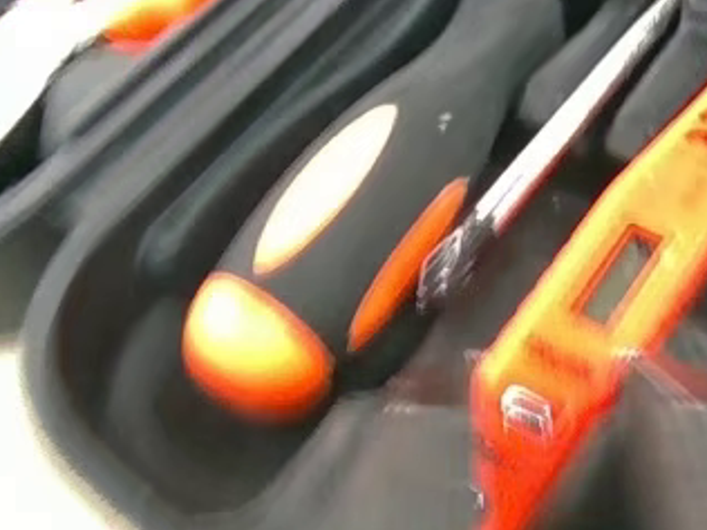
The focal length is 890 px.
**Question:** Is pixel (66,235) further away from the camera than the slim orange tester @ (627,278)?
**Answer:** Yes.

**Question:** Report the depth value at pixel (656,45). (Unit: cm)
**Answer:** 14.3 centimeters.

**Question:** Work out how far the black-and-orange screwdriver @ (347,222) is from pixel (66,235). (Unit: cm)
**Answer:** 4.2 centimeters.

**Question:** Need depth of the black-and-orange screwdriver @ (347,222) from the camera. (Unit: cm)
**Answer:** 12.2 centimeters.

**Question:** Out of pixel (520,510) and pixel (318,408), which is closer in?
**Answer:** Pixel (520,510).

